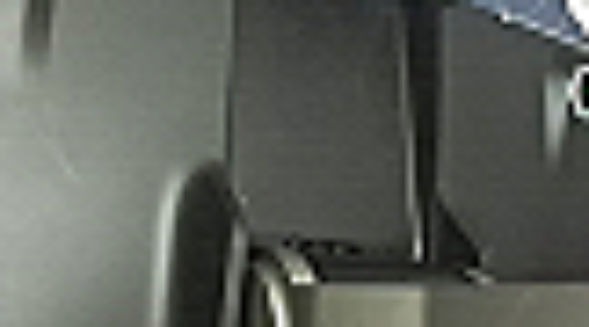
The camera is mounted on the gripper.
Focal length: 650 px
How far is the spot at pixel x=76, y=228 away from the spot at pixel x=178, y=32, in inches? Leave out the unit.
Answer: 6.1
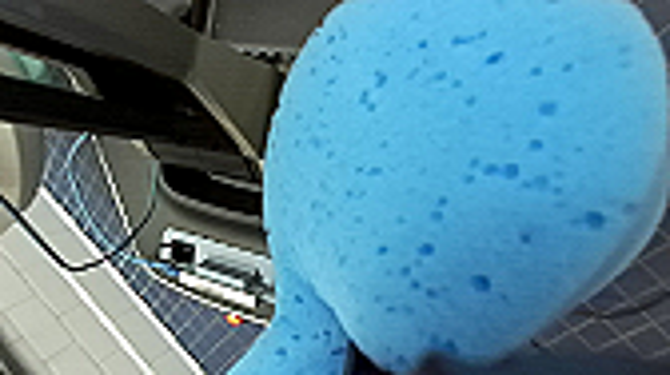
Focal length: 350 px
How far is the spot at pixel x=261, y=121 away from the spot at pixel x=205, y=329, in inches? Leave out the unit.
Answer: 32.9
